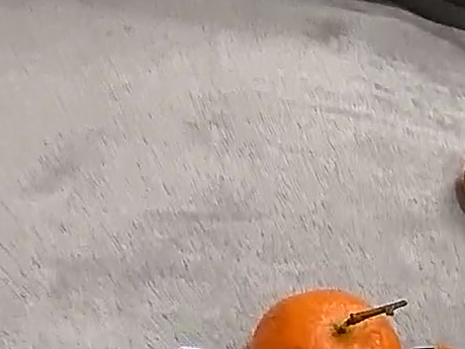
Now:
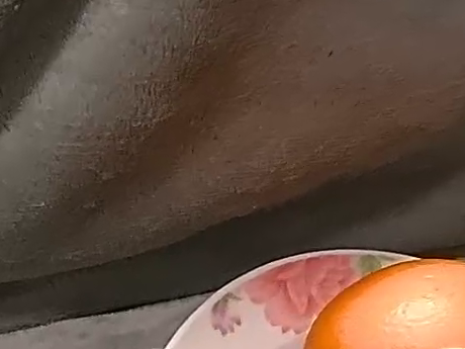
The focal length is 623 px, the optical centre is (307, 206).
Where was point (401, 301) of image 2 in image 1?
out of view
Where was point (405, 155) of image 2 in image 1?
out of view
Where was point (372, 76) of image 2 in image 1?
out of view
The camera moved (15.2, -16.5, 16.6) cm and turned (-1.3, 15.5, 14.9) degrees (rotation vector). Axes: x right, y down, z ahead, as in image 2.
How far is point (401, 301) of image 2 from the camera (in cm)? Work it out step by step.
Match in image 1: out of view, so can't triangulate
Depth ≈ 18.3 cm
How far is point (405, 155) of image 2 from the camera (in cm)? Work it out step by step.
Match in image 1: out of view, so can't triangulate
Depth ≈ 23.2 cm
